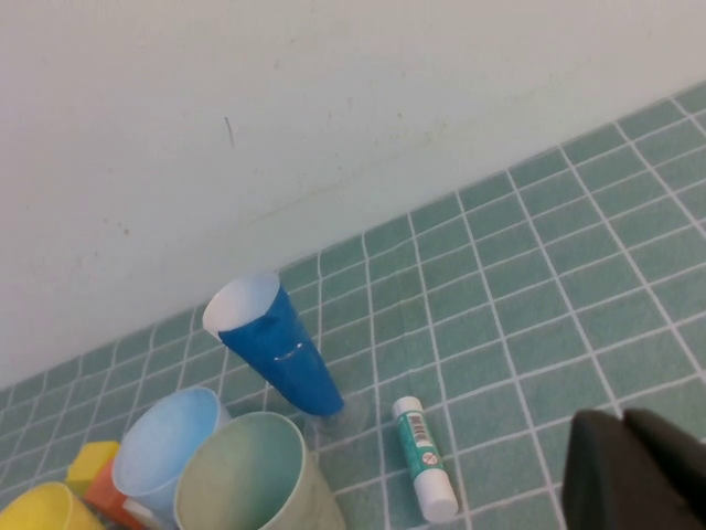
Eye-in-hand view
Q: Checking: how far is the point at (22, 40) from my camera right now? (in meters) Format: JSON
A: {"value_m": 0.485}
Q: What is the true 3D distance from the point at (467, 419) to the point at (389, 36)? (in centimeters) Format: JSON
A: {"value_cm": 28.4}
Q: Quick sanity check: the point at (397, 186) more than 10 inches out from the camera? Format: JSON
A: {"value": true}
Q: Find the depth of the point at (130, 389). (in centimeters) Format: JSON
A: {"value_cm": 58.1}
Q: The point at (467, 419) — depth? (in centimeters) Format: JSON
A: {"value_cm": 39.5}
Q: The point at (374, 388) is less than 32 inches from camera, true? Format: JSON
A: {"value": true}
